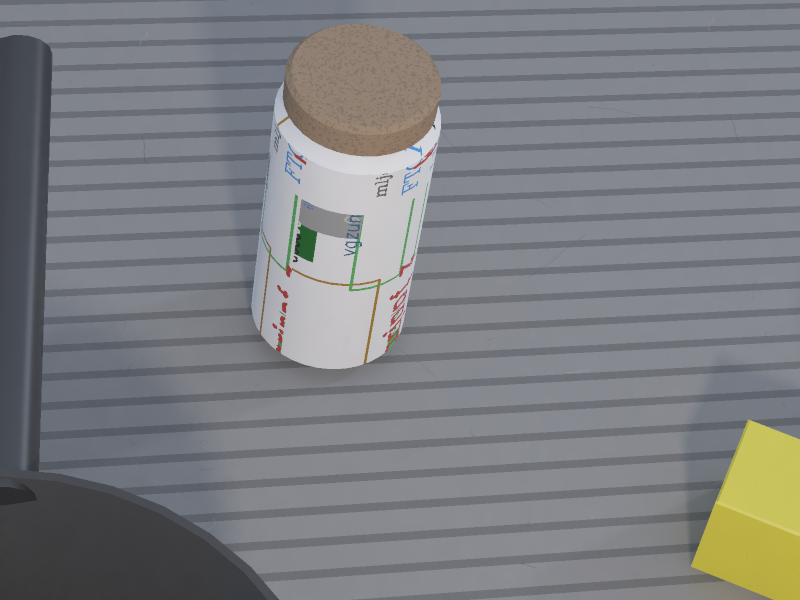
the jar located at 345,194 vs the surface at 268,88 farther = surface at 268,88
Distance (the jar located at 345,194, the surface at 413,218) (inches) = 1.5
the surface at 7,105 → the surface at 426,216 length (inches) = 9.2
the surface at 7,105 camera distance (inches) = 32.1
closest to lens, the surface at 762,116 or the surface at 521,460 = surface at 521,460
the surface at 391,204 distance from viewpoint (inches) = 34.0
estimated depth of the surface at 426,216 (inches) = 39.2
